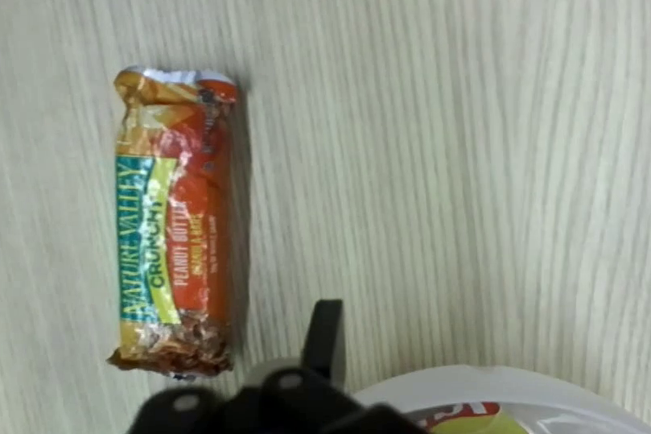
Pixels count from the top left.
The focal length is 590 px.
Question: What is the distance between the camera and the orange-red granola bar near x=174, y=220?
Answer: 22.6 cm

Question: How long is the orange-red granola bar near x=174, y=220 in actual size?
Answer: 12.1 cm

